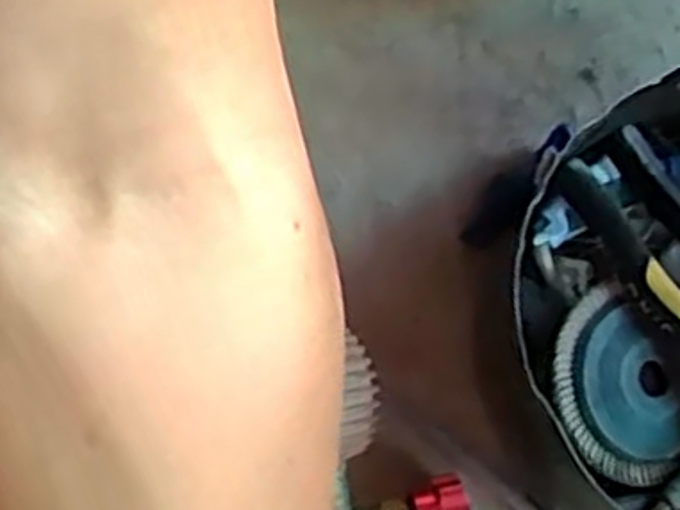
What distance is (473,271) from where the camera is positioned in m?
0.549

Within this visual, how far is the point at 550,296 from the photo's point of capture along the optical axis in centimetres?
51.2

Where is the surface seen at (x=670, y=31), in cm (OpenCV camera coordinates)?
(18.0, -12.2, 62.1)

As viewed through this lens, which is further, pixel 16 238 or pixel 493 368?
pixel 493 368

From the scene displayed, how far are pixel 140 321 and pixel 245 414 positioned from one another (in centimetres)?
3.3

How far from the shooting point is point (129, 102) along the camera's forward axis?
8.39 inches

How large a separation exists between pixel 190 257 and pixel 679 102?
0.373 m

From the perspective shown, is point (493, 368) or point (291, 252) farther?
point (493, 368)

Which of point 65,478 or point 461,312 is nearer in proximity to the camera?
point 65,478

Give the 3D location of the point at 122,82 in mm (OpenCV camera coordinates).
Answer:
(-42, -33, 210)

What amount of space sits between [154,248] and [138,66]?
0.134 feet

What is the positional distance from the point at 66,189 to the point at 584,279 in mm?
359

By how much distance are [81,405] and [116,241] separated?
0.127 ft

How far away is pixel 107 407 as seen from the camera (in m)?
0.239

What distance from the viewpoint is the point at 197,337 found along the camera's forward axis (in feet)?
0.777

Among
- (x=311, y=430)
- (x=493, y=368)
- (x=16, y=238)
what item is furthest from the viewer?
(x=493, y=368)

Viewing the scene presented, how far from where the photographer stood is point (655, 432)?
0.491 meters

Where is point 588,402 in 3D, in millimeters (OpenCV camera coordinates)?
(107, 64, 485)

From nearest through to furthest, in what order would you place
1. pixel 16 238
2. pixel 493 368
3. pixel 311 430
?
1. pixel 16 238
2. pixel 311 430
3. pixel 493 368

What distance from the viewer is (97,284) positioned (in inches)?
9.10

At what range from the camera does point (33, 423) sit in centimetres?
24.4

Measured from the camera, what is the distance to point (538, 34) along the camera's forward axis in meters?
0.611
